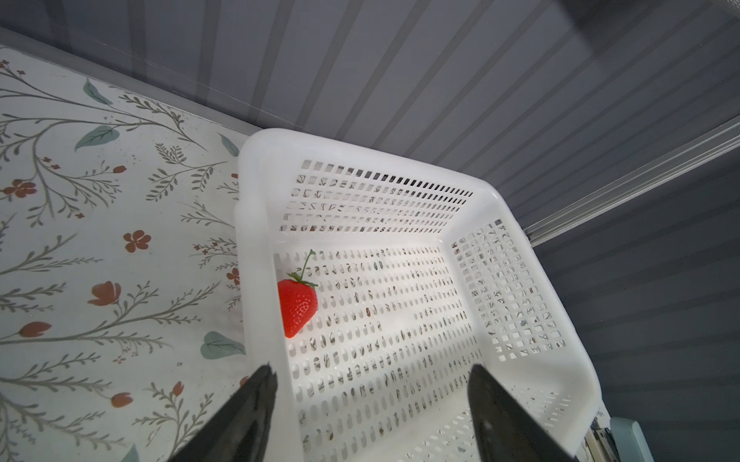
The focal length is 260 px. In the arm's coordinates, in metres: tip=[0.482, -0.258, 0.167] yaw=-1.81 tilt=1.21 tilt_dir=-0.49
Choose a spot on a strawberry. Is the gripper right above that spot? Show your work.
Strawberry: at (299, 300)
Going straight down, the gripper lands at: (262, 412)
Gap right in the picture ≈ 0.000 m
Gap up in the picture ≈ 0.066 m
Picture right, in the arm's axes = (cos(yaw), sin(yaw)) = (cos(-1.81), sin(-1.81)) = (-0.237, -0.972)
Picture up, in the arm's axes = (-sin(yaw), cos(yaw)) = (0.972, -0.237)
Move = gap right × picture right + gap up × picture up = 0.000 × (-0.237, -0.972) + 0.066 × (0.972, -0.237) = (0.064, -0.016) m
New position = tip + move = (0.482, -0.258) + (0.064, -0.016) = (0.546, -0.274) m
Length of the move = √(0.064² + (-0.016)²) = 0.066 m
Lined up (within 0.02 m)? 0.066 ≥ 0.02, so no
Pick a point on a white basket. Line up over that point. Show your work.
White basket: at (438, 297)
Going straight down, the gripper lands at: (262, 412)
Gap right in the picture ≈ 0.197 m
Gap up in the picture ≈ 0.129 m
Picture right, in the arm's axes = (cos(yaw), sin(yaw)) = (cos(-1.81), sin(-1.81)) = (-0.237, -0.972)
Picture up, in the arm's axes = (-sin(yaw), cos(yaw)) = (0.972, -0.237)
Move = gap right × picture right + gap up × picture up = 0.197 × (-0.237, -0.972) + 0.129 × (0.972, -0.237) = (0.079, -0.222) m
New position = tip + move = (0.482, -0.258) + (0.079, -0.222) = (0.561, -0.480) m
Length of the move = √(0.079² + (-0.222)²) = 0.236 m
Lined up to begin with (within 0.02 m)? 0.236 ≥ 0.02, so no
